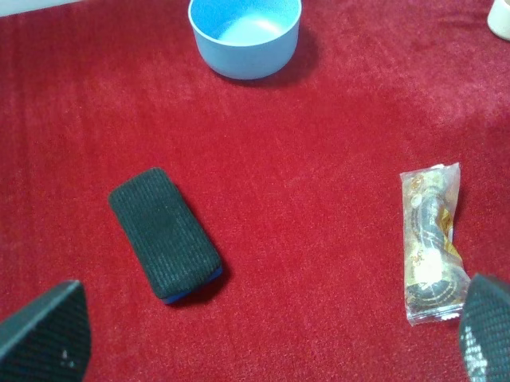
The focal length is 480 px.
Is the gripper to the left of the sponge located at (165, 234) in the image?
no
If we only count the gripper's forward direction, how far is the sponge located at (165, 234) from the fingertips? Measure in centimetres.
23.6
